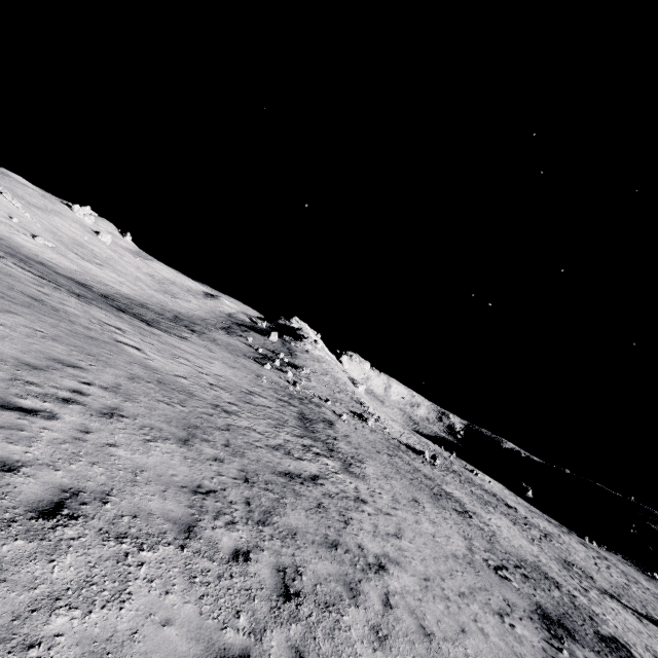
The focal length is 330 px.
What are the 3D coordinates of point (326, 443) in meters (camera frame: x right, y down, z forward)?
(-0.18, 8.17, 23.45)

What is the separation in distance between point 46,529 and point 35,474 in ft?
3.90

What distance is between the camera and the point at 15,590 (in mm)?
3311

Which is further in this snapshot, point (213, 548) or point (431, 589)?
point (431, 589)

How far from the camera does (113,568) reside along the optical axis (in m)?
4.27

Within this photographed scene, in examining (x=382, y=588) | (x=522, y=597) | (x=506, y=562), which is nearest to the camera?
(x=382, y=588)

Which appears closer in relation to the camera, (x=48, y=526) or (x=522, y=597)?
(x=48, y=526)

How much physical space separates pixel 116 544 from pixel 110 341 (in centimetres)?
1303

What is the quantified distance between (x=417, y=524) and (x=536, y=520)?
2101 inches

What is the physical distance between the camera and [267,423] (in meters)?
19.0

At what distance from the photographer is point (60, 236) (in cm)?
5594

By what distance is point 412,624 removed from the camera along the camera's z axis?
7715 mm

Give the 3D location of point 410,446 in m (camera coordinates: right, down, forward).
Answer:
(14.44, 20.80, 58.12)

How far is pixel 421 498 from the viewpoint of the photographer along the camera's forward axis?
78.4ft

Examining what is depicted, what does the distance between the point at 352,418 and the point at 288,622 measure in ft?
160

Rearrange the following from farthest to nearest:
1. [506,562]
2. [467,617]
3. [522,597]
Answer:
[506,562]
[522,597]
[467,617]

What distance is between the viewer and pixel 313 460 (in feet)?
55.7

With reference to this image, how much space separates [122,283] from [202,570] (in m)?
65.9

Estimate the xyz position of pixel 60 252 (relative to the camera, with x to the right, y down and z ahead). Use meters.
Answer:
(-38.15, -10.87, 46.69)

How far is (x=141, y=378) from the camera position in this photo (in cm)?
1267

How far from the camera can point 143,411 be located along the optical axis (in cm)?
988

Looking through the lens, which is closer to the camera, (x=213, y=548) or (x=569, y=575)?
(x=213, y=548)

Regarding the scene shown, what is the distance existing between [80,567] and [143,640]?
3.78 ft
